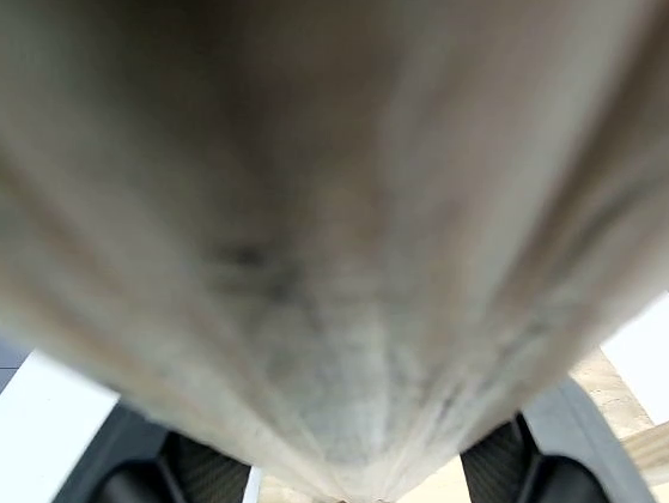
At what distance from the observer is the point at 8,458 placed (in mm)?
196

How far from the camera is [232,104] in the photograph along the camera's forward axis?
4.0 cm

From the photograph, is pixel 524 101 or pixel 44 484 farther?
pixel 44 484

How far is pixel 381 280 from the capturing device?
49 mm

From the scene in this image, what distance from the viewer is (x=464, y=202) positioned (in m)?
0.04

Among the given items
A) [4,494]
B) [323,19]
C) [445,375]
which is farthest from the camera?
[4,494]

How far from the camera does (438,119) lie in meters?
0.04

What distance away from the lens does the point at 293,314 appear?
0.05m

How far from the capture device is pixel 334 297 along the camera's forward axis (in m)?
0.05

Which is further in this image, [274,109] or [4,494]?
[4,494]

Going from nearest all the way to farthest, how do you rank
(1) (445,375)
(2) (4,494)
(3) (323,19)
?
(3) (323,19) → (1) (445,375) → (2) (4,494)

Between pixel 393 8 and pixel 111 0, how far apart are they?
0.090 feet

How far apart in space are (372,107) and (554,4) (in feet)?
0.07

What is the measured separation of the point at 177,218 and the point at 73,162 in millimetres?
12

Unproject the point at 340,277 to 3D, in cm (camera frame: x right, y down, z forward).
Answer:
(0.1, 0.4, 4.9)

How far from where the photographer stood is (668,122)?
0.122ft

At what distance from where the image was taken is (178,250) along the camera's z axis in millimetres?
49

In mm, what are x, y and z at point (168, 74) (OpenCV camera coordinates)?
(-17, -18, 38)

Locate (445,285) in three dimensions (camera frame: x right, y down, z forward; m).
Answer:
(0.015, 0.005, 0.050)

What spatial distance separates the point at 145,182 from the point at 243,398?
39mm

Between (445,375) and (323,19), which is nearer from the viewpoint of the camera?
(323,19)
